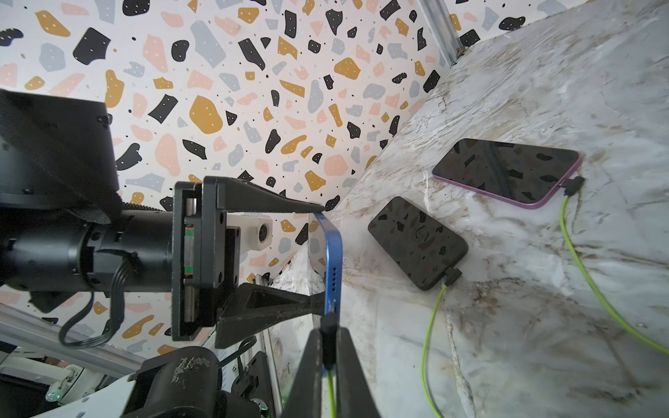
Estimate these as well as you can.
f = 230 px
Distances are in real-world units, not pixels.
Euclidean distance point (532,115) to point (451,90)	8.3 in.
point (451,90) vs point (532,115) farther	Point (451,90).
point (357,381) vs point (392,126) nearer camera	Point (357,381).
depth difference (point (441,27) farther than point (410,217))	9.5 in.
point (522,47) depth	16.0 in.
